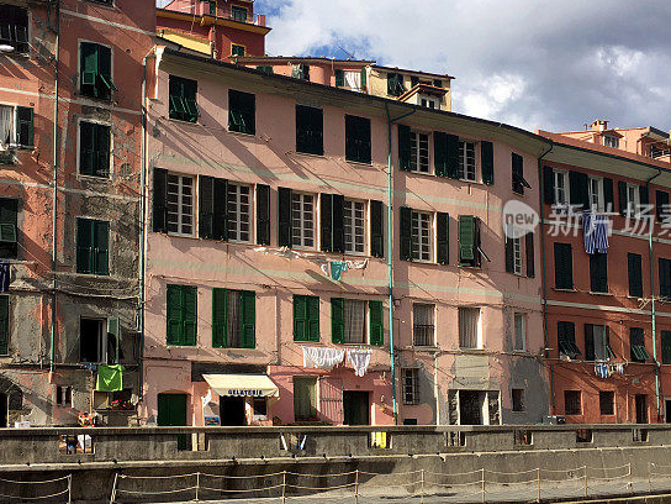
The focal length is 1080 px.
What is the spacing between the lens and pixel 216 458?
94.7 ft

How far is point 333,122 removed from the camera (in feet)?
135

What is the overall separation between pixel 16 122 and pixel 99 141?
112 inches

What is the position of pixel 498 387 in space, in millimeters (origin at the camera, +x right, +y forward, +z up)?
(6637, 44539, -5488)

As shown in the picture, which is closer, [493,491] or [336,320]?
[493,491]

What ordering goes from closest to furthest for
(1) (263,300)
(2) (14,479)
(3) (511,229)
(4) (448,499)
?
(2) (14,479), (4) (448,499), (1) (263,300), (3) (511,229)

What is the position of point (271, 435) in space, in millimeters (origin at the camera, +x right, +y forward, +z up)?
(-1784, 30372, -5127)

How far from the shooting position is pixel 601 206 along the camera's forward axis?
52.4 m

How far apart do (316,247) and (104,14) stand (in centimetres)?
1130

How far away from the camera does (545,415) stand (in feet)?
152

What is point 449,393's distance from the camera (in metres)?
43.0

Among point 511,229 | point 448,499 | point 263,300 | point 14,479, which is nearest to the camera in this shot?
point 14,479

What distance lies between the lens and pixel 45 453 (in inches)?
1043

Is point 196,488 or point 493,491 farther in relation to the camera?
point 493,491

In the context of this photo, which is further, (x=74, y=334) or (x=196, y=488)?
(x=74, y=334)

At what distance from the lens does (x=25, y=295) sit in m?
33.3

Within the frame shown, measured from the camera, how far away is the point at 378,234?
137 ft

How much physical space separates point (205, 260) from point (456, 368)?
1203 cm

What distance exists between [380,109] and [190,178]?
29.6 feet

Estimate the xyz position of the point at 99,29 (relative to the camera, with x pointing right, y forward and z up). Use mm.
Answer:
(-7977, 35968, 7522)

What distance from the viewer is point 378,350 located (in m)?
40.9

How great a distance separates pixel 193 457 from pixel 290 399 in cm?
994

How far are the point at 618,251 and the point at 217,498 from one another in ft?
98.7
